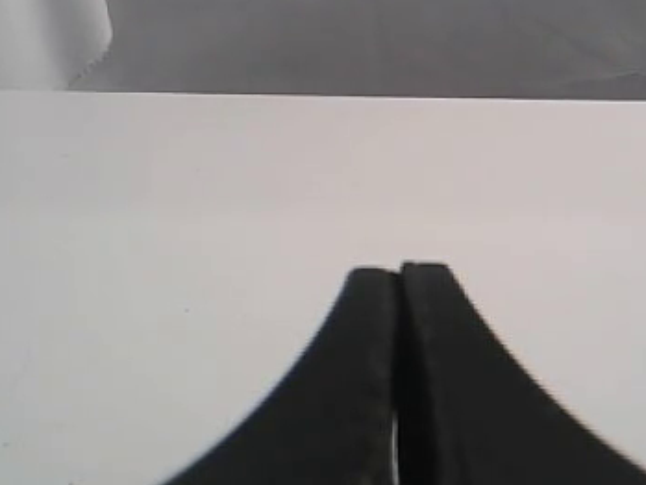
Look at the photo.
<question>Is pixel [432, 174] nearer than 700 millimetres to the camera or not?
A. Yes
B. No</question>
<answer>A</answer>
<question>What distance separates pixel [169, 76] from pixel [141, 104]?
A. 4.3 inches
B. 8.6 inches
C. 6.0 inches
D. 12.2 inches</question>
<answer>D</answer>
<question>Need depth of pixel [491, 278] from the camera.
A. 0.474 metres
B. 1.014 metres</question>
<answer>A</answer>
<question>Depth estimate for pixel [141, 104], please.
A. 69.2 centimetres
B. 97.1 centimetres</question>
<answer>A</answer>
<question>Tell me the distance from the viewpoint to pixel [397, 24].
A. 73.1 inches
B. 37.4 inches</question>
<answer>B</answer>
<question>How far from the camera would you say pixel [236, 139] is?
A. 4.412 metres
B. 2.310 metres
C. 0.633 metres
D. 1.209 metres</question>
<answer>C</answer>
